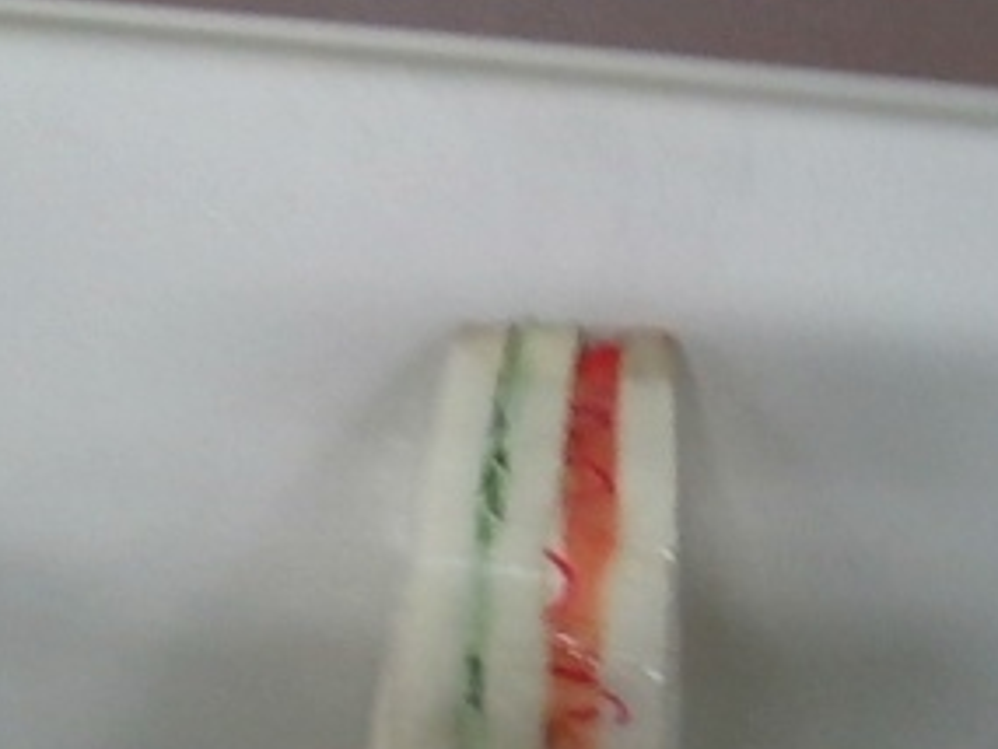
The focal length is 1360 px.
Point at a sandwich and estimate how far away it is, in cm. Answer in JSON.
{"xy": [520, 701], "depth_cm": 25.3}
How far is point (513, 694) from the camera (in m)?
0.254
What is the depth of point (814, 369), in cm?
30.0
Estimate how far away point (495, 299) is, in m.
0.298
